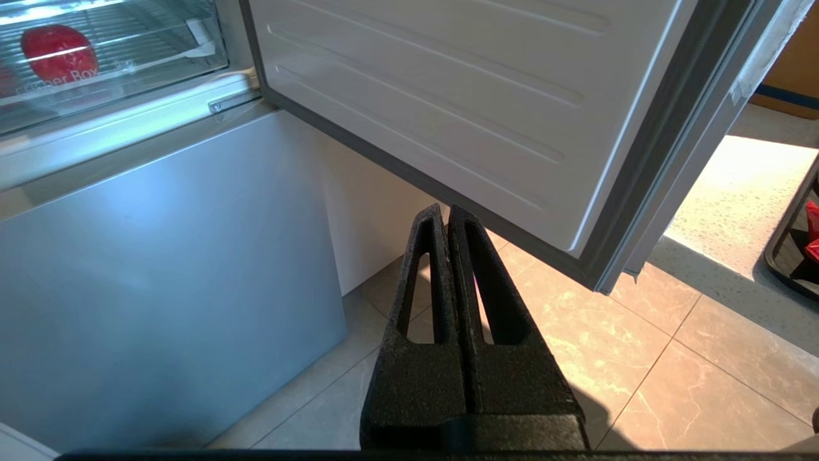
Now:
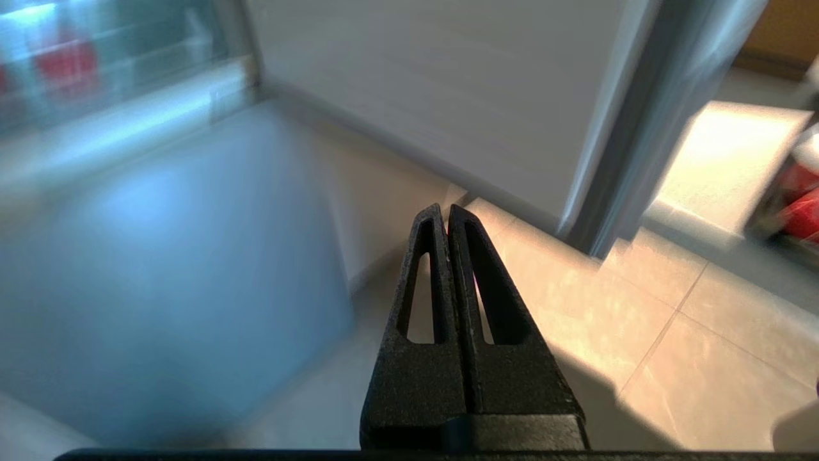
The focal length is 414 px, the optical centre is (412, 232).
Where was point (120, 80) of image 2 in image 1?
[118, 88]
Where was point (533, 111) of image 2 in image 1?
[541, 142]
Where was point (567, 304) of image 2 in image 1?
[563, 327]
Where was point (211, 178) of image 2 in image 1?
[206, 190]
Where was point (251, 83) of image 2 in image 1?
[252, 97]
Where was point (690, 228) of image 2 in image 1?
[697, 266]
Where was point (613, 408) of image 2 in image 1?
[607, 437]
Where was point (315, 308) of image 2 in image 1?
[306, 324]
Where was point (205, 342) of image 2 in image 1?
[191, 357]
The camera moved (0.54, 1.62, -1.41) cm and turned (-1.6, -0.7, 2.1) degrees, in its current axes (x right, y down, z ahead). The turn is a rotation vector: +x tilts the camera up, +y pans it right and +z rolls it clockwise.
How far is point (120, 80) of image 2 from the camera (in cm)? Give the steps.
Same point in image 1: (118, 88)
Lens distortion: small
Without the rotation = (118, 88) rotated by (1.6, 0.7, -2.1) degrees = (117, 87)
Disparity in y = 87 - 80 = 7 px, too small to triangulate
Depth by eye ≈ 60.7 cm
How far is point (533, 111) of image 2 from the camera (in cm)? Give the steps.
Same point in image 1: (541, 142)
Lens distortion: small
Without the rotation = (541, 142) rotated by (1.6, 0.7, -2.1) degrees = (544, 125)
Disparity in y = 125 - 111 = 14 px
Pixels from centre = 125 - 232 = -107 px
Depth = (focal length * move down - pixels from centre * move ahead) / disparity = (414 * 1.62 - (-107) * (-1.41)) / 14 = (670.68 - 150.87) / 14 = 519.81 / 14 = 37.1 cm
